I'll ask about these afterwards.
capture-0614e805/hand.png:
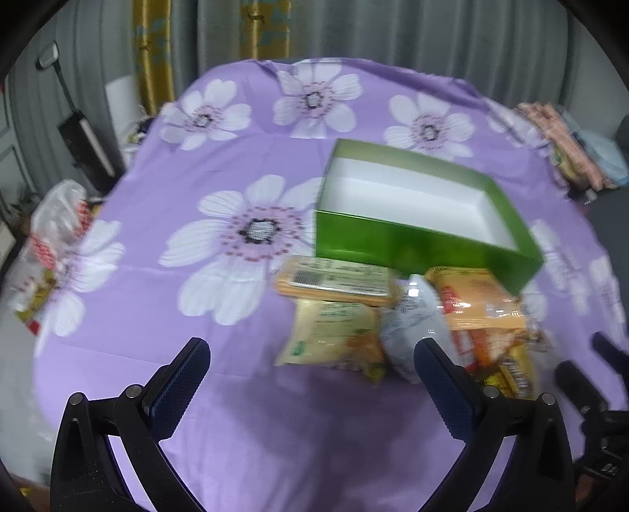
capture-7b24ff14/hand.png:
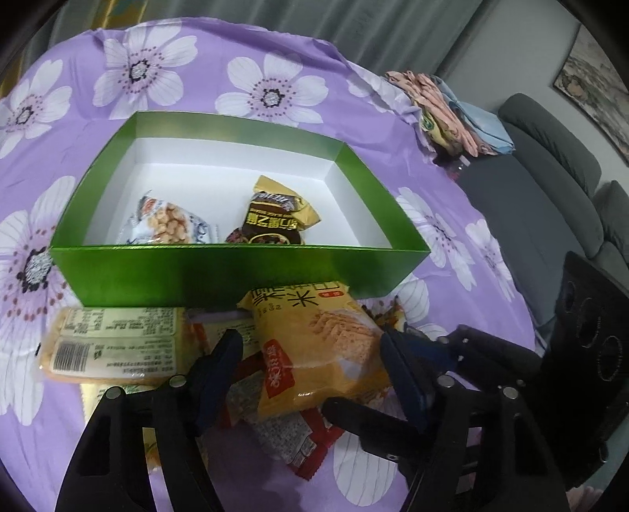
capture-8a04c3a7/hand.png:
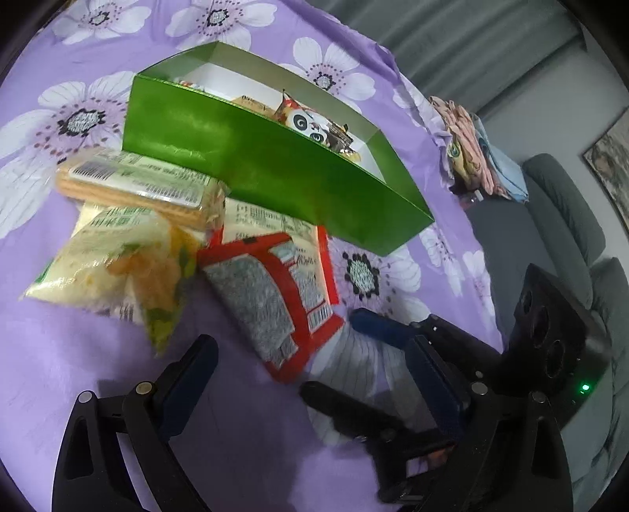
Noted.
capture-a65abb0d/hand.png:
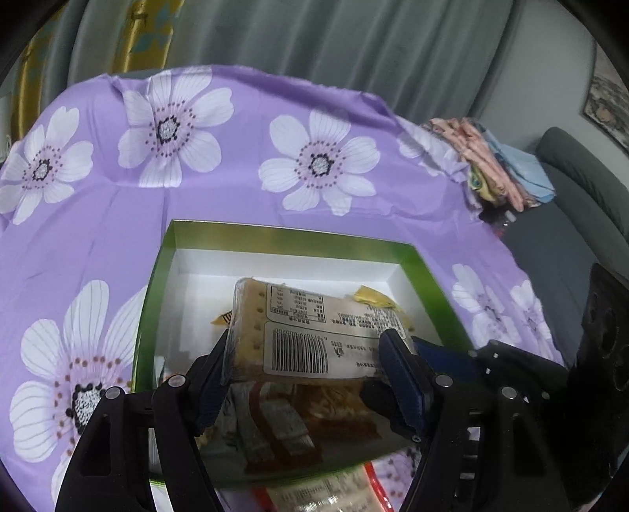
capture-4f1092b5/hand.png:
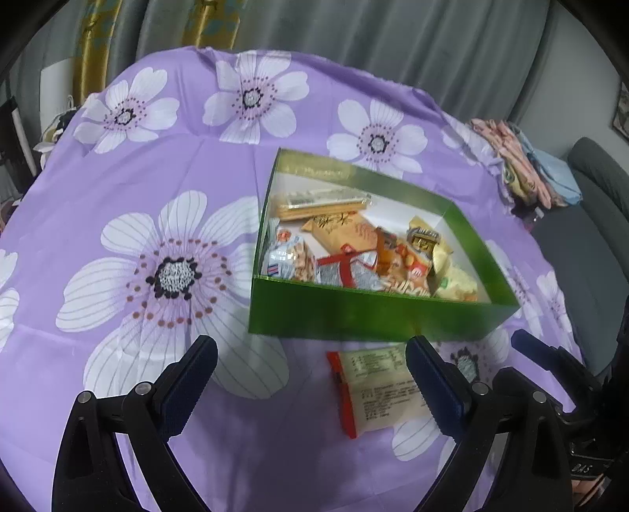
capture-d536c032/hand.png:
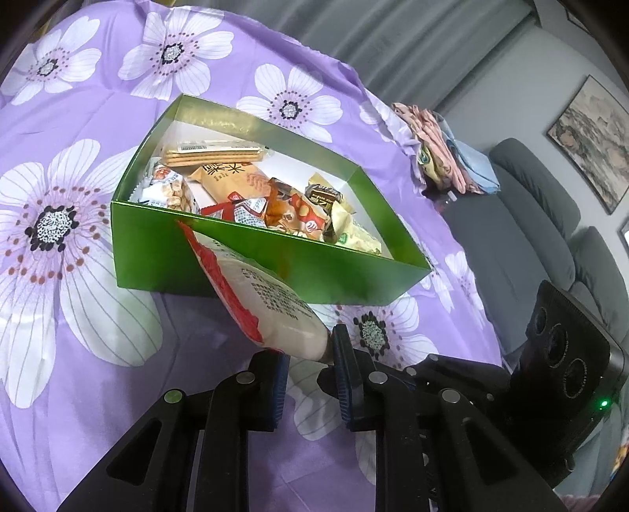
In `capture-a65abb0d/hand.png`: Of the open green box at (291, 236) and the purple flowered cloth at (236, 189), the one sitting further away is the purple flowered cloth.
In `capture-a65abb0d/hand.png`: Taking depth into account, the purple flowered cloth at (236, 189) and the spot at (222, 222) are 8.6 in apart.
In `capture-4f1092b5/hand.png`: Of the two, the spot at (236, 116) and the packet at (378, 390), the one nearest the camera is the packet at (378, 390).
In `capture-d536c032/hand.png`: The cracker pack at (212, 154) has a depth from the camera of 7.8 in.
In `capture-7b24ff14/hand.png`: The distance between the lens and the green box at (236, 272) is 5.1 in.
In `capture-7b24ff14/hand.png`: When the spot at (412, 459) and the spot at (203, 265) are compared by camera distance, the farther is the spot at (203, 265).
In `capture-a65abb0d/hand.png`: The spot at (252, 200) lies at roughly 14.6 in from the camera.
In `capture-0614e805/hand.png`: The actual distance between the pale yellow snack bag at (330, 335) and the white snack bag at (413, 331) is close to 2.3 in.
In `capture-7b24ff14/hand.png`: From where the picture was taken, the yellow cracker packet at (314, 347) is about 4.3 in away.
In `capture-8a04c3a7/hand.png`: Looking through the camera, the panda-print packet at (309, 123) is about 6.6 in away.
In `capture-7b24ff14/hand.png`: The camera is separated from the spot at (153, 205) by 5.3 in.
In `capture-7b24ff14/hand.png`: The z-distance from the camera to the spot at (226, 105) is 15.1 in.
